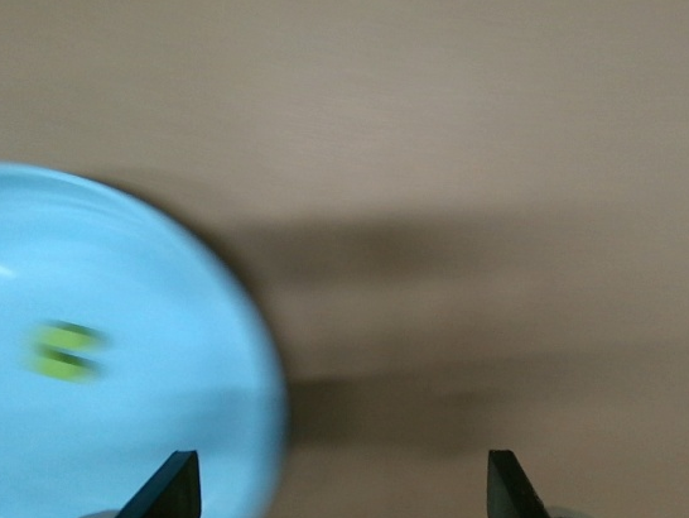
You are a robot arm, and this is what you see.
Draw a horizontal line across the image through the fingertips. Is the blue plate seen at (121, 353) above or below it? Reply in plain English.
In the image, the blue plate seen at (121, 353) is above the fingertips.
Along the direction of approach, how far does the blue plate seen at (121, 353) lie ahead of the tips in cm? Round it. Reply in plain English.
The fingertips would draw level with the blue plate after a forward move of 5 cm.
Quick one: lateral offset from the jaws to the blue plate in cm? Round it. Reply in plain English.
To line the gripper up with the blue plate, it needs to move 10 cm left.
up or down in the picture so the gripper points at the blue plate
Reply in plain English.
To point straight at the blue plate, the robot's hand shifts in its camera picture up.
